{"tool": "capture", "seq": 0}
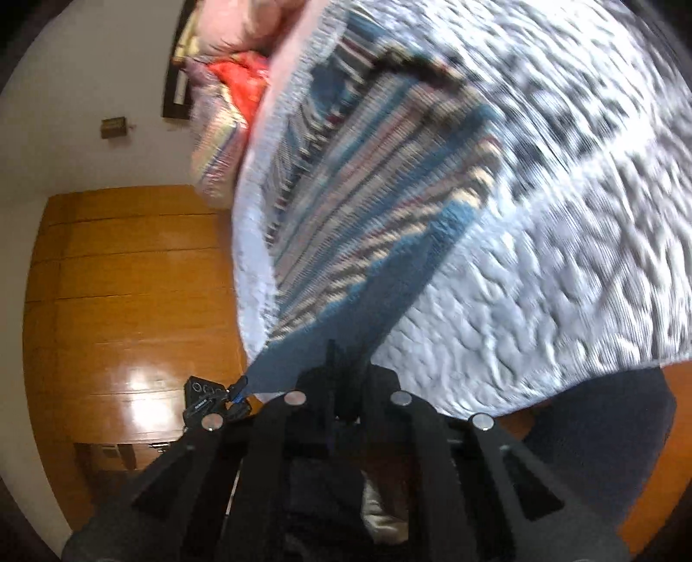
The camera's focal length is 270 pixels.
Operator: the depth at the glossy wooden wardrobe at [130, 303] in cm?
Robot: roughly 158.0 centimeters
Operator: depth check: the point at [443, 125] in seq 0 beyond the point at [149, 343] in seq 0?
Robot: no
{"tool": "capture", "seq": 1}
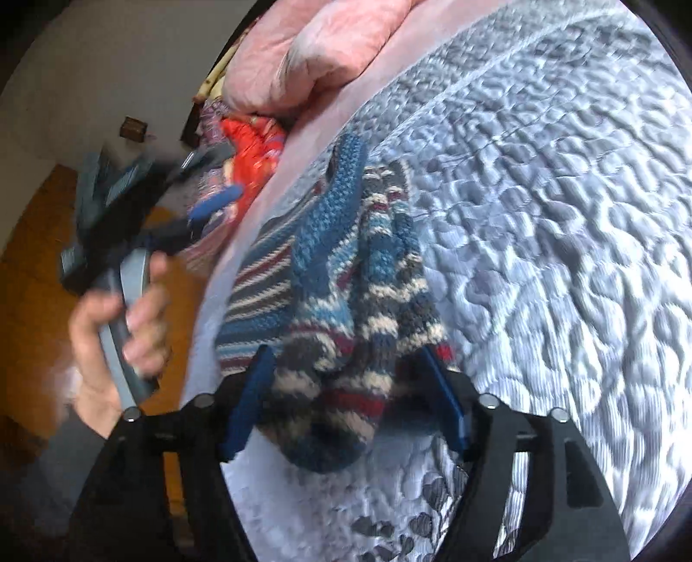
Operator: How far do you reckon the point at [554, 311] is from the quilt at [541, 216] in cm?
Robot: roughly 5.5 centimeters
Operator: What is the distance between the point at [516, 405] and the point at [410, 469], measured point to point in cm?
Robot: roughly 7.5 centimeters
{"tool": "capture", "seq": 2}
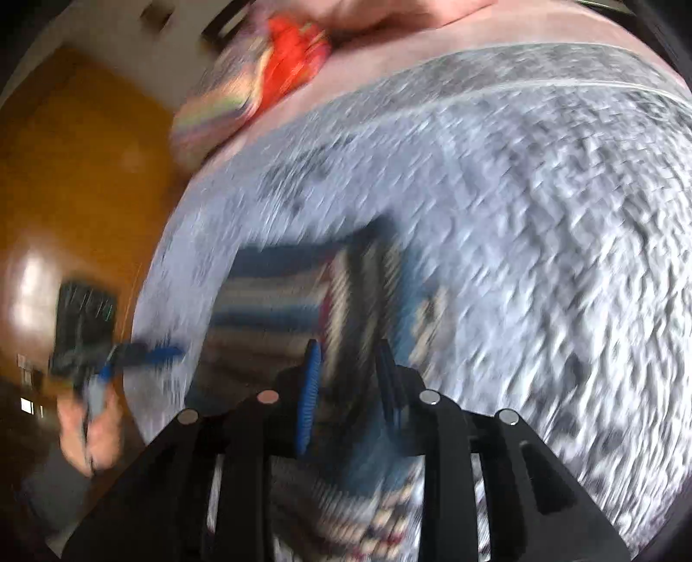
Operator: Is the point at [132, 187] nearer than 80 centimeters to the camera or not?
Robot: no
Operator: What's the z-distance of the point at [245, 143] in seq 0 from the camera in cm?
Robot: roughly 86.7 centimeters
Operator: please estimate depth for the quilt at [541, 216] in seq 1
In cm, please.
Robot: roughly 11.8 centimeters
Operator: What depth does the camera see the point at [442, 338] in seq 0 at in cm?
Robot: roughly 20.7 centimeters
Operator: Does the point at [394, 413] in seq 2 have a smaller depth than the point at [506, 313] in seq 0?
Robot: yes
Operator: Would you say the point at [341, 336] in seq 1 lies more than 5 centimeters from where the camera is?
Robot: yes
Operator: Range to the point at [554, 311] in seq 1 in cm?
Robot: roughly 10.0 centimeters
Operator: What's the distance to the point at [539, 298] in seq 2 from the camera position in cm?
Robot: roughly 16.9 centimeters
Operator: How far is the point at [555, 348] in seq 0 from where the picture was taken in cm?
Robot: roughly 11.8 centimeters
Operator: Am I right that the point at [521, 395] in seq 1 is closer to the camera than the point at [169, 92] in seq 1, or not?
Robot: yes
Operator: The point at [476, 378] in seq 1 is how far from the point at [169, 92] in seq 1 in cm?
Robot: roughly 205.3 centimeters
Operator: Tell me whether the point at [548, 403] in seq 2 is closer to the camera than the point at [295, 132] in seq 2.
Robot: yes
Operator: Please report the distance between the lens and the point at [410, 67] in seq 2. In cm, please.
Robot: roughly 39.7 centimeters
